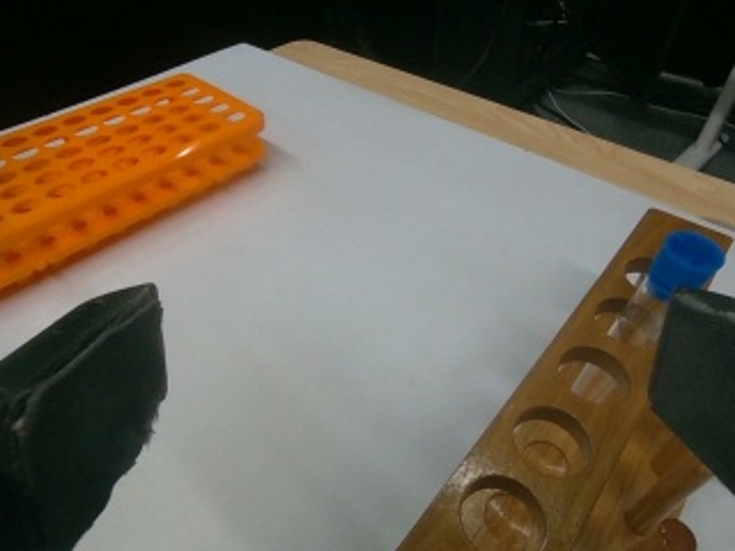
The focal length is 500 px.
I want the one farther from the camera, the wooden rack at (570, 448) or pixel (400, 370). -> pixel (400, 370)
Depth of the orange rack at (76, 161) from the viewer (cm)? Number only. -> 34.1
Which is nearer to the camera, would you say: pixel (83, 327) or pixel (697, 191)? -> pixel (83, 327)
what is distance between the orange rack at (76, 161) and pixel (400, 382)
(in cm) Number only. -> 26.9
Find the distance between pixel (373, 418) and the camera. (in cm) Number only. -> 25.0
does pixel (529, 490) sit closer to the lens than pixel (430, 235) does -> Yes
